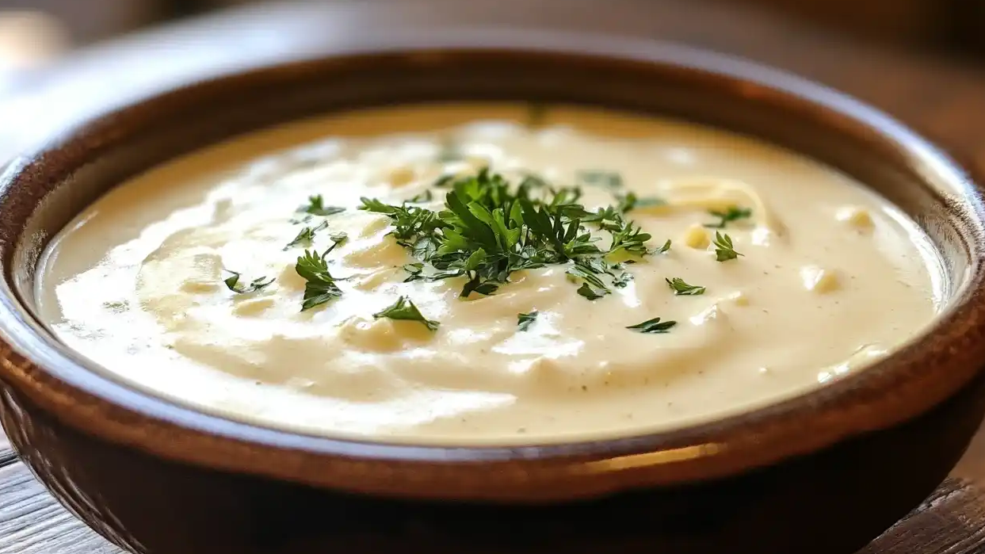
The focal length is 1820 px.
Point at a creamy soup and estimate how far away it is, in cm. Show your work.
Pixel: (488, 278)
Edges: (45, 278), (938, 271)
Size in pixels = sqrt((938 - 45)^2 + (278 - 271)^2) = 893 px
True size: about 13.9 cm
Distance from the camera = focal length * true size / size in pixels = 1820 * 13.9 / 893 = 28.3 cm
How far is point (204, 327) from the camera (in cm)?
27.0
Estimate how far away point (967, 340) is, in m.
0.239
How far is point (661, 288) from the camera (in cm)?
28.1
